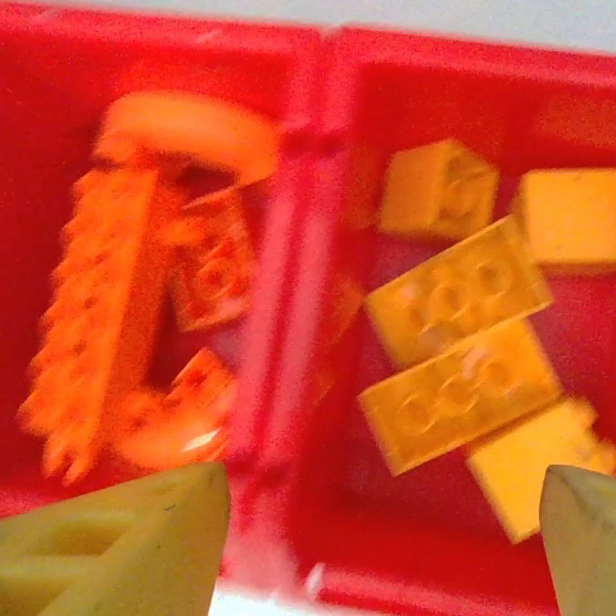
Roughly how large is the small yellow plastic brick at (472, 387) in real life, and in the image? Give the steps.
Actual size ~ 6.6 cm
Edge pixels: (375, 434), (543, 354)
Size in pixels = sqrt((543 - 375)**2 + (434 - 354)**2) = 186 px
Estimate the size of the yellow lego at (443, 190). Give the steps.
Actual size ~ 4.2 cm
Edge pixels: (386, 180), (495, 199)
Size in pixels = sqrt((495 - 386)**2 + (199 - 180)**2) = 111 px
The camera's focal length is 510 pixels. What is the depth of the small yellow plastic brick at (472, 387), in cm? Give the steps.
Distance from the camera = focal length * actual size / size in pixels = 510 * 6.6 / 186 = 18.1 cm
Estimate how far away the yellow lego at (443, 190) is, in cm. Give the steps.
Distance from the camera = focal length * actual size / size in pixels = 510 * 4.2 / 111 = 19.3 cm
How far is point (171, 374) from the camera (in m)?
0.198
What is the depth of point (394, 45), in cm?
13.8
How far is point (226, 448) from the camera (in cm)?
13.2
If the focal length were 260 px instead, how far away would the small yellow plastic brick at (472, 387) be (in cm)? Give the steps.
Distance from the camera = focal length * actual size / size in pixels = 260 * 6.6 / 186 = 9.2 cm
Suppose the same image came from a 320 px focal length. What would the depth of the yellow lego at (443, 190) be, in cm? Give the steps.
Distance from the camera = focal length * actual size / size in pixels = 320 * 4.2 / 111 = 12.1 cm
